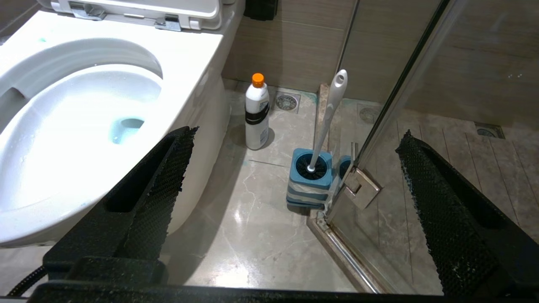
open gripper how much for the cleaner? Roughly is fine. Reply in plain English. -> Around 73 millimetres, I'd say.
